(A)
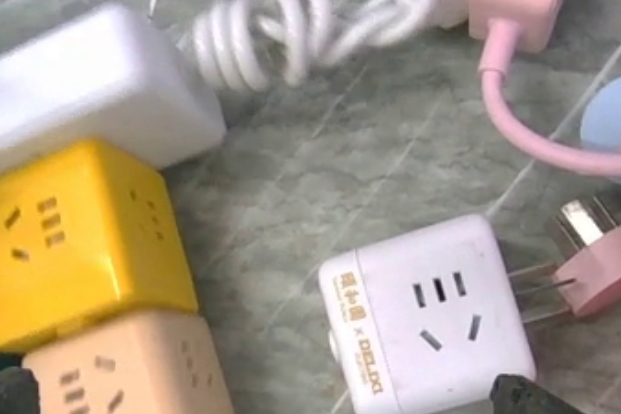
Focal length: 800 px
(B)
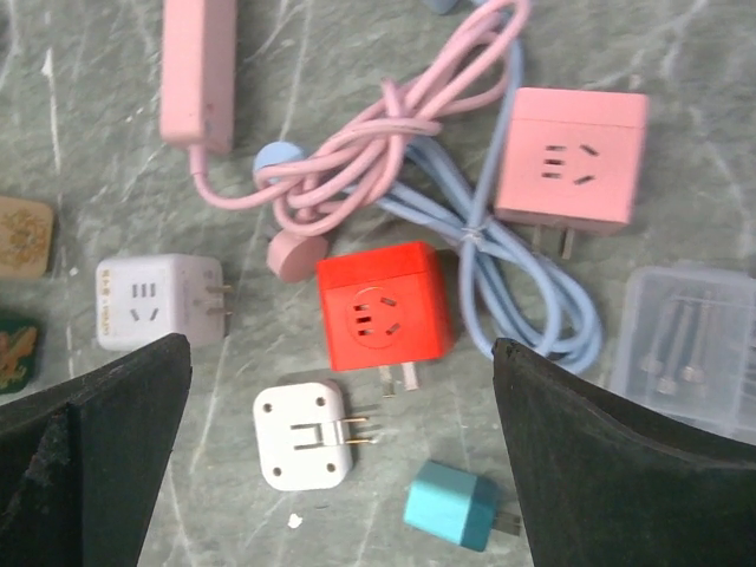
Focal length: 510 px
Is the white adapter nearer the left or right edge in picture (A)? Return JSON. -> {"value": "right"}
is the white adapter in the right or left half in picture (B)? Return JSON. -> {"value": "left"}
